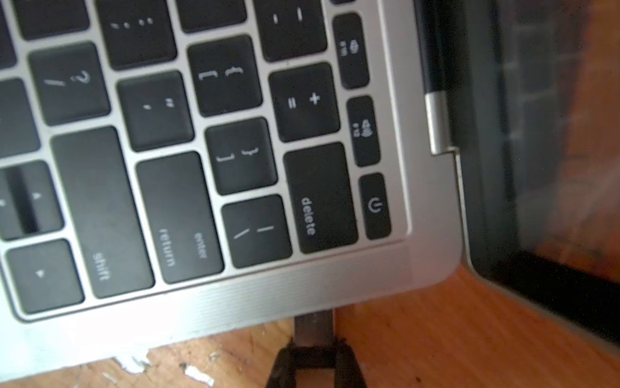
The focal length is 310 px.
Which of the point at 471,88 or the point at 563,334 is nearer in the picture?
the point at 471,88

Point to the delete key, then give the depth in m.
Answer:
(320, 197), 0.082 m

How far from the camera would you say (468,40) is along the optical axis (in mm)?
74

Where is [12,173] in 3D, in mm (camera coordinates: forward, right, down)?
(73, -70, -4)

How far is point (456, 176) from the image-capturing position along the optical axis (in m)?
0.083

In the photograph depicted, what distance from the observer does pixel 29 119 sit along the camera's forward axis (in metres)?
0.071

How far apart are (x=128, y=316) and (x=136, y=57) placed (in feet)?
0.209

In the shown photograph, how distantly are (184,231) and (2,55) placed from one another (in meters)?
0.053

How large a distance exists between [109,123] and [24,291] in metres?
0.048

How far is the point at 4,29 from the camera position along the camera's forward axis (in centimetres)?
6.8

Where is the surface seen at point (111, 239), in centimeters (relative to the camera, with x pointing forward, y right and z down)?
(7.9, -5.0, 1.1)

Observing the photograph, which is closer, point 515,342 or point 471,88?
point 471,88

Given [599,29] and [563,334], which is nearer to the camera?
[599,29]

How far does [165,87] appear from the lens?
7.2cm

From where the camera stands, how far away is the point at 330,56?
74mm

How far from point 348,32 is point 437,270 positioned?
6.7 centimetres

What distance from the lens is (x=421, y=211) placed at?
0.085 m

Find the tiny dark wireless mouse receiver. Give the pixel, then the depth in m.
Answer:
[313, 328], 0.092 m

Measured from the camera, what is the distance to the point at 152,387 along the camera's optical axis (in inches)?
3.79
